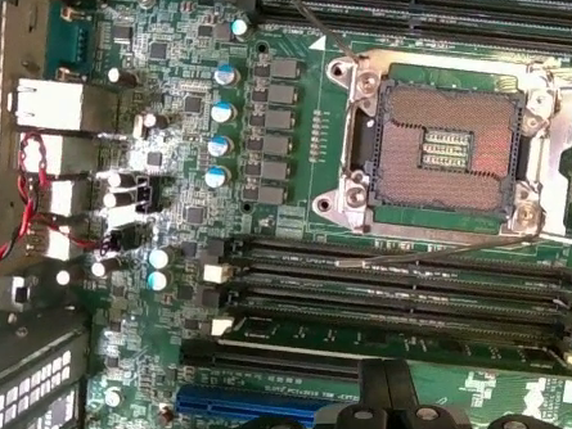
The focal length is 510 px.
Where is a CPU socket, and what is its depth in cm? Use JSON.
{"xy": [442, 148], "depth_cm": 20.9}
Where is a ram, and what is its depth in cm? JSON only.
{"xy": [476, 348], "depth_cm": 19.9}
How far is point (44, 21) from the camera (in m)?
0.195
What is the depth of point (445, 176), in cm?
20.8
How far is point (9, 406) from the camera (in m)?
0.169
